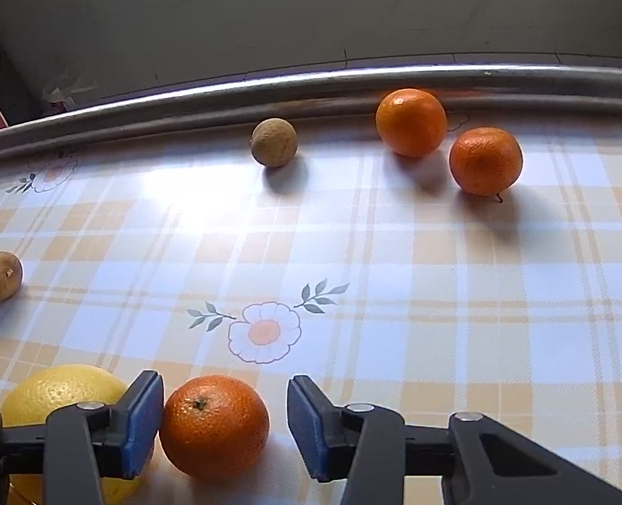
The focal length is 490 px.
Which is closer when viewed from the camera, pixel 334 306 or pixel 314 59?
pixel 334 306

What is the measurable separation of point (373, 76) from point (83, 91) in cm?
146.5

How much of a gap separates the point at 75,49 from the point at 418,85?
145.9 centimetres

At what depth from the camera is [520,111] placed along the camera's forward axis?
0.264m

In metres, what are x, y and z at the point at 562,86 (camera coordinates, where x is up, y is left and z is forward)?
(0.094, -0.149, 0.248)

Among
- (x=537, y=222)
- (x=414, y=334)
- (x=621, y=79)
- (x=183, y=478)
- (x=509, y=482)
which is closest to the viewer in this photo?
(x=509, y=482)

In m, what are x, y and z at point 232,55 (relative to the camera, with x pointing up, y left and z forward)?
(0.573, 0.213, 1.351)

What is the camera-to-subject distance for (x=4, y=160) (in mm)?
361

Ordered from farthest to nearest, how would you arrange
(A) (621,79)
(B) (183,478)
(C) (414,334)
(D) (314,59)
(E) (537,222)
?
(D) (314,59), (A) (621,79), (E) (537,222), (C) (414,334), (B) (183,478)

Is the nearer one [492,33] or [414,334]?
[414,334]

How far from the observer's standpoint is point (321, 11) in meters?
1.212

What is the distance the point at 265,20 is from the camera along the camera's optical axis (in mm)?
1251

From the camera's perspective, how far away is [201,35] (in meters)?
1.303

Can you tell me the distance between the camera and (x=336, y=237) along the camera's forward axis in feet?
0.759

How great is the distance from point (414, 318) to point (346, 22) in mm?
1216

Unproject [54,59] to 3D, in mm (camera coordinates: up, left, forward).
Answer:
(654, 819, 1389)

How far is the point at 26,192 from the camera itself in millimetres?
321

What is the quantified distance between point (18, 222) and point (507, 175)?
302 millimetres

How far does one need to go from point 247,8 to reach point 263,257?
120.4cm

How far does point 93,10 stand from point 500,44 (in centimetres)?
116.4

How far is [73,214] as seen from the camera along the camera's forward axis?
288 millimetres

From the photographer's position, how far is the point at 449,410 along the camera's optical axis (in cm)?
16.6

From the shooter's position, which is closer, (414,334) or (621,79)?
(414,334)
